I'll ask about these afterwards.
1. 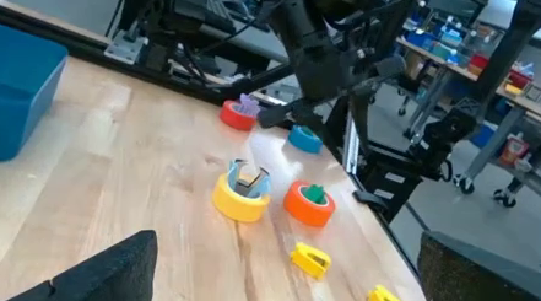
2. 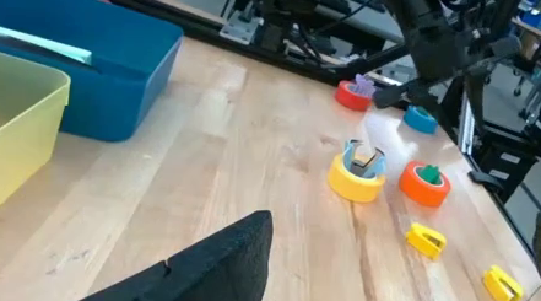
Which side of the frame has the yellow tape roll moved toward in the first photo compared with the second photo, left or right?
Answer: left
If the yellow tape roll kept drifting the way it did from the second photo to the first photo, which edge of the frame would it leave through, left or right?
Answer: left
